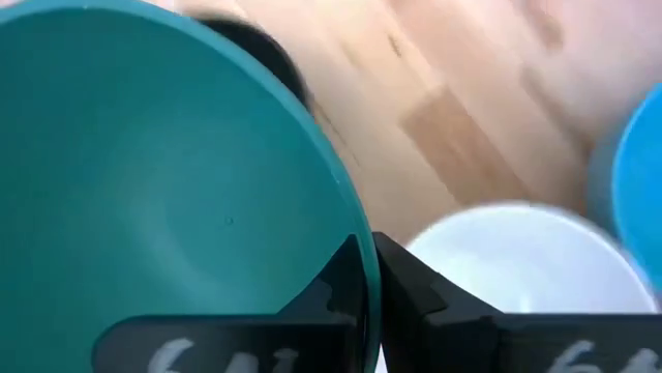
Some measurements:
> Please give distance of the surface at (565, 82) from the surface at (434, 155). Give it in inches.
4.1 inches
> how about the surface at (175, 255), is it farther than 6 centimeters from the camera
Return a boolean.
true
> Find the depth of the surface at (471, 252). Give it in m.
0.233 meters, roughly.
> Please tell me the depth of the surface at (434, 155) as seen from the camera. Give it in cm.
It's 25.2 centimeters away.
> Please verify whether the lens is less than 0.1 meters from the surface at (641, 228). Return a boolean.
false
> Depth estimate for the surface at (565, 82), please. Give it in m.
Roughly 0.239 meters from the viewpoint.
